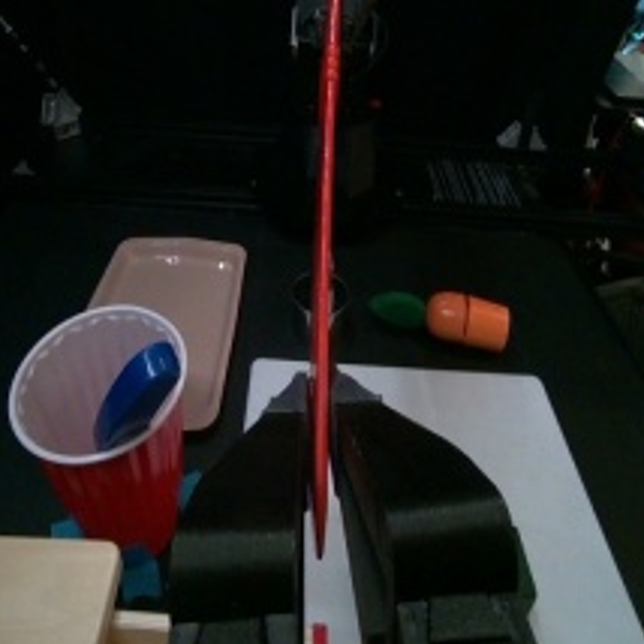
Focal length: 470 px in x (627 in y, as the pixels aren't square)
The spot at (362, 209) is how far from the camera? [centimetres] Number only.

59.3

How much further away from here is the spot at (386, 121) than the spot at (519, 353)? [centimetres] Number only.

29.8

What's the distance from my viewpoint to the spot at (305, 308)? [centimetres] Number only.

45.1

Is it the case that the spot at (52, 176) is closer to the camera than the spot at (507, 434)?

no

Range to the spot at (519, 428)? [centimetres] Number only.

40.7

